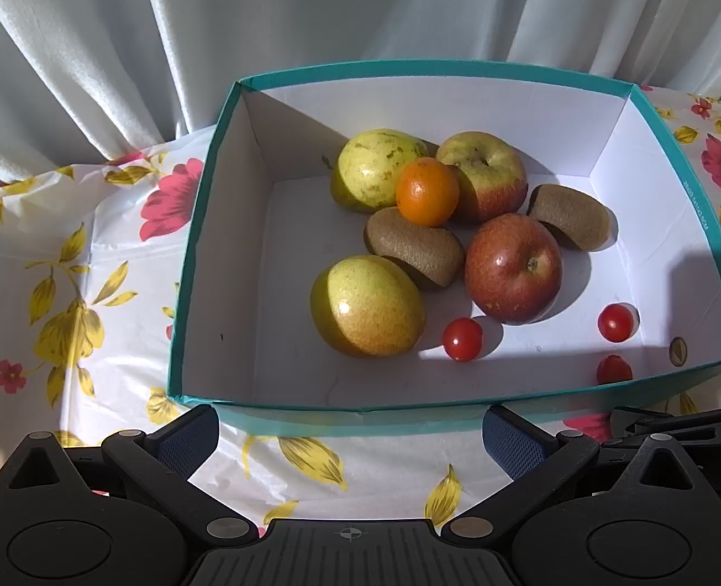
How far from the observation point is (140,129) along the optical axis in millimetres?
328

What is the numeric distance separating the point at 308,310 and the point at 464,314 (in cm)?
10.5

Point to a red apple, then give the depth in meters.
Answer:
[512,267], 0.227 meters

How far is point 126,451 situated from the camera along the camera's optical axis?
0.080 meters

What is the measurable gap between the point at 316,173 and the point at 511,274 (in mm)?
178

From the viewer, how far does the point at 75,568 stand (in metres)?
0.040

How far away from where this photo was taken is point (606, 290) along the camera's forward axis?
270 mm

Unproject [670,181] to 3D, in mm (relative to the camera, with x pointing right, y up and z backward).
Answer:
(203, 75, -207)

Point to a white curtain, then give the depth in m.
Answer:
(127, 26), 0.245 m

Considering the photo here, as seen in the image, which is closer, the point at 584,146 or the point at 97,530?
the point at 97,530

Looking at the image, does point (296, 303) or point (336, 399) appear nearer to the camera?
point (336, 399)

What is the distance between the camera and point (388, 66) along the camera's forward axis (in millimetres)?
233

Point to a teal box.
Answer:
[194, 253]

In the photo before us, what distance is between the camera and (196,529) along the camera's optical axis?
0.057 metres

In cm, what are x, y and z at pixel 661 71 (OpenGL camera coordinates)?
(41.9, 31.1, -39.7)

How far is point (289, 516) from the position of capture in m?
0.220

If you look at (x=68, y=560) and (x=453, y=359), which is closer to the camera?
(x=68, y=560)

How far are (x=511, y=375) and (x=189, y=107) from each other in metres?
0.345

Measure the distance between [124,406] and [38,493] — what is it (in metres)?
0.233

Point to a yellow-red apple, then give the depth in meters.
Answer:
(484, 173), 0.250 meters

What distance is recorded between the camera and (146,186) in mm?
338
